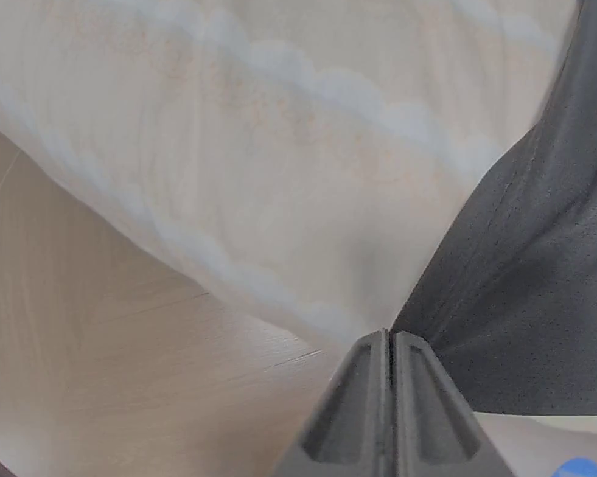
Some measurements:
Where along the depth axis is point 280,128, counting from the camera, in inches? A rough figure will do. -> 4 in
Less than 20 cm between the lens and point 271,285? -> yes
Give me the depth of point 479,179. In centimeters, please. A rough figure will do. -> 9 cm
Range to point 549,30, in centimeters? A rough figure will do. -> 10 cm
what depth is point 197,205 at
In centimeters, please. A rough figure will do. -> 11 cm
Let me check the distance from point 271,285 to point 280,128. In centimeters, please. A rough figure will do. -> 5 cm
